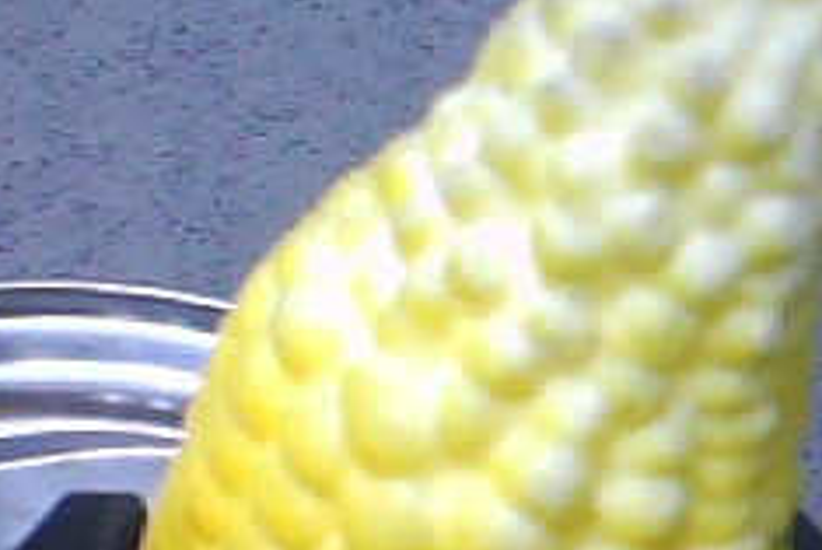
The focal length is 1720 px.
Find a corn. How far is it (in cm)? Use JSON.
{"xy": [470, 541], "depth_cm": 9.3}
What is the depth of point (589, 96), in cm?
9.0
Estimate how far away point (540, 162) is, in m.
0.09
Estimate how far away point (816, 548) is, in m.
0.11
